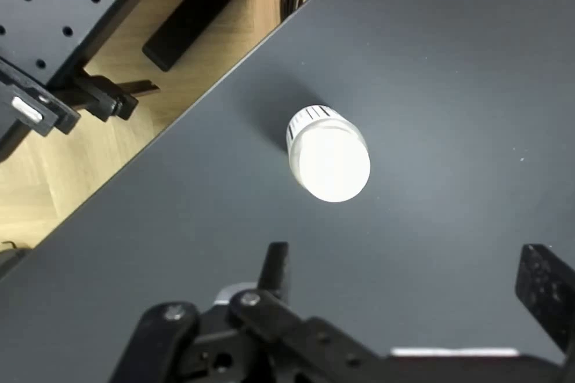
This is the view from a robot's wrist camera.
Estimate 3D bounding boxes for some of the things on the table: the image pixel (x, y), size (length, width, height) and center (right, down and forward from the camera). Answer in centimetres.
- white pill bottle: [329, 157], [4.9, 4.3, 11.1], [2.3, -3.3, 29.4] cm

